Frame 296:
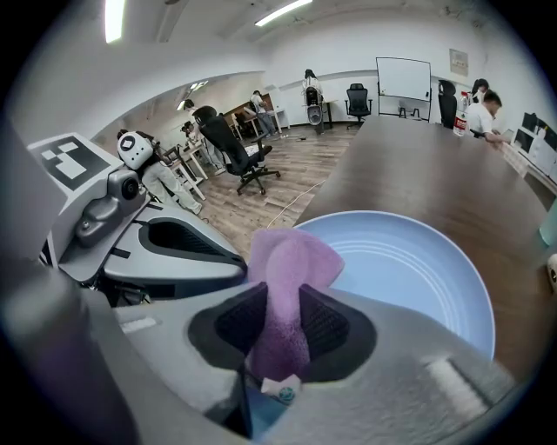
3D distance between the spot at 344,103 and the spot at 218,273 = 4.6 metres
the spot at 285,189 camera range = 1.7 metres
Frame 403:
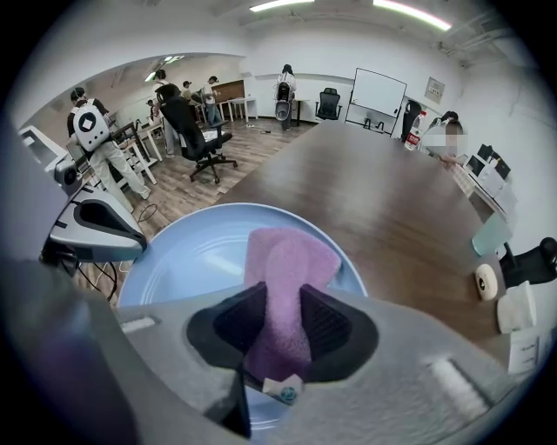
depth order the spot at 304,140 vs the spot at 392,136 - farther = the spot at 392,136
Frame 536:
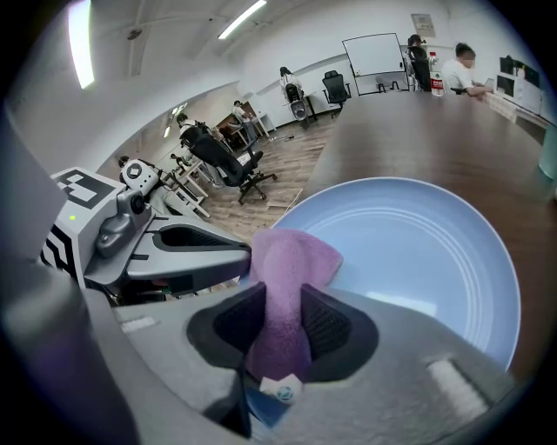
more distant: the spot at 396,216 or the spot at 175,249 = the spot at 396,216
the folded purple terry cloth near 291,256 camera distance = 0.1 metres
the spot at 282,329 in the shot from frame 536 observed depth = 0.1 metres
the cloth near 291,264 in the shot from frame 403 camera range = 0.1 metres
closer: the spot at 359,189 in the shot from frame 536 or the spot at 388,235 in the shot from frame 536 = the spot at 388,235 in the shot from frame 536
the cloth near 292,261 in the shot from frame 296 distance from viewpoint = 0.1 metres
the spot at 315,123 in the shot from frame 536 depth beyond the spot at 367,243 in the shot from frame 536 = 3.0 metres
